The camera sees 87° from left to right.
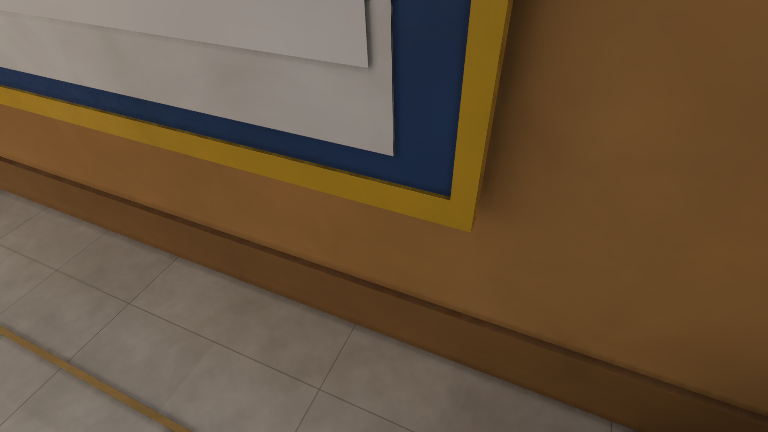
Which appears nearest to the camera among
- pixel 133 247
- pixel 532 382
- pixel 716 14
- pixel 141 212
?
pixel 716 14

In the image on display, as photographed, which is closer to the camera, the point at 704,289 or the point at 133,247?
the point at 704,289

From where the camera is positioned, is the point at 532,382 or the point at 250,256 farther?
the point at 250,256

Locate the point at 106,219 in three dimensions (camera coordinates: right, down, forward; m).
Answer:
(-1.734, 0.022, 2.557)

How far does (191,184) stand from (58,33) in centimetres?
75.5

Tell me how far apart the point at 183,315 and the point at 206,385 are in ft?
1.478

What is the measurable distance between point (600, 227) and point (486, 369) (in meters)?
0.960

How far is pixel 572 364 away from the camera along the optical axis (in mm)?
1572

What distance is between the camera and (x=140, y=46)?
1.249 metres

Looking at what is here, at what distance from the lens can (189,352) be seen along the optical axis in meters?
2.002

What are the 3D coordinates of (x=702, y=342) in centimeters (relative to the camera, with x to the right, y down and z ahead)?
(100.4, 39.9, 128.9)

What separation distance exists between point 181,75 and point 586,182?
122.7 centimetres

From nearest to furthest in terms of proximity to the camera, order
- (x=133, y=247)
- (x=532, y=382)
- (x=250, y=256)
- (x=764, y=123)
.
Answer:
(x=764, y=123)
(x=532, y=382)
(x=250, y=256)
(x=133, y=247)

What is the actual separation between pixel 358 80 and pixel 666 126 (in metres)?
0.722

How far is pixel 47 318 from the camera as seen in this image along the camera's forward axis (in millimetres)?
2173

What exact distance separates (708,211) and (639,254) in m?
0.214

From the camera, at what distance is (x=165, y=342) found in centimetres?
204.7

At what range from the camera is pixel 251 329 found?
208.6 centimetres

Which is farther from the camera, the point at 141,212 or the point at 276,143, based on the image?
the point at 141,212

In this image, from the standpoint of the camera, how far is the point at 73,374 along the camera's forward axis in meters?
1.922

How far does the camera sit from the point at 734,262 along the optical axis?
42.32 inches

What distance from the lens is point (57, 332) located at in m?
2.108

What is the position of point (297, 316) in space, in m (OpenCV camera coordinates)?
(-0.451, 0.524, 2.134)
